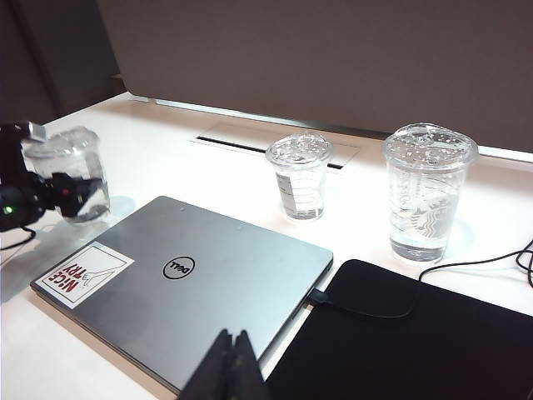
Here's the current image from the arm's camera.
> Along the approach direction, how far must the gripper still advance to reach the laptop at (192, 279)? (Unit: centimeters)
27.5
> sideways move needed to align with the laptop at (192, 279)? (Unit: centimeters) Positive means right.
-9.2
